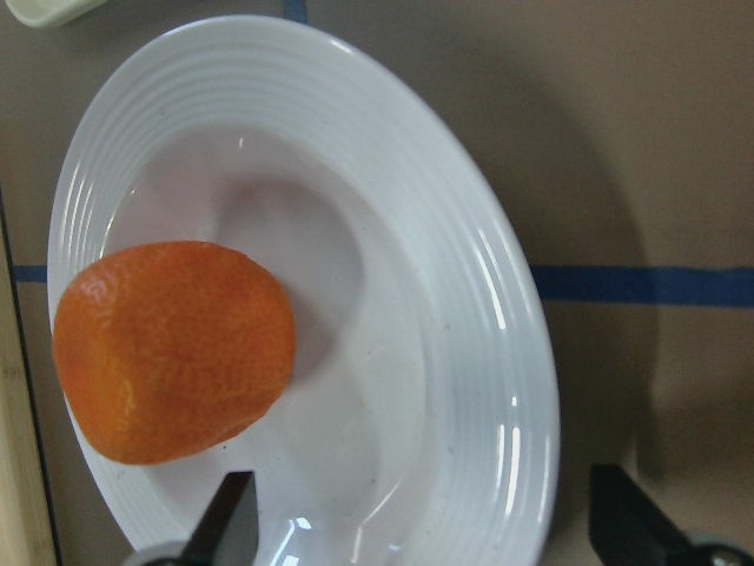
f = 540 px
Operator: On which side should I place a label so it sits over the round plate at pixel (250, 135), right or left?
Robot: left
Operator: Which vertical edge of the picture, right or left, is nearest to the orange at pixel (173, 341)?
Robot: left
